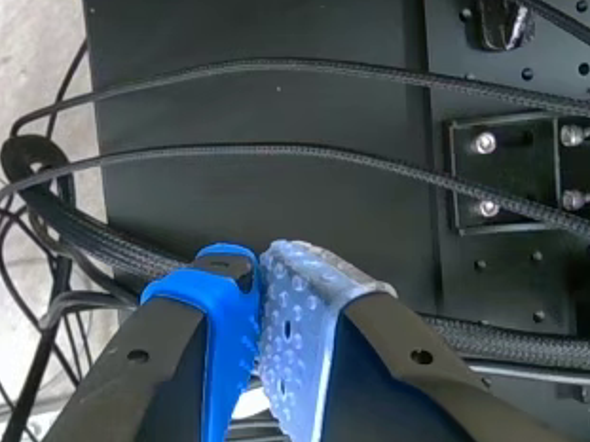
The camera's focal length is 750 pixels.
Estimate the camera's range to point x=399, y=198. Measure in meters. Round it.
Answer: About 0.37 m.
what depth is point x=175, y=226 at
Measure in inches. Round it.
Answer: About 13 in.
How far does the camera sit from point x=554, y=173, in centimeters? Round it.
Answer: 37 cm or so.
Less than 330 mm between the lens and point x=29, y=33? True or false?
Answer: false
